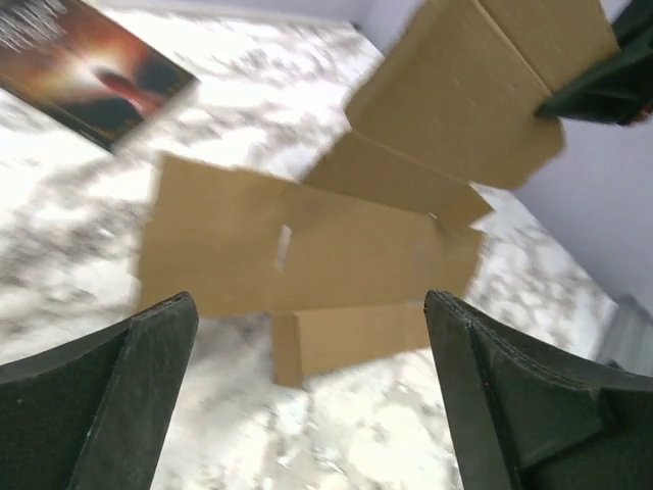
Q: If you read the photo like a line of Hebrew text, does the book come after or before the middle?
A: after
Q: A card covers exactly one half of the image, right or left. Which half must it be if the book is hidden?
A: left
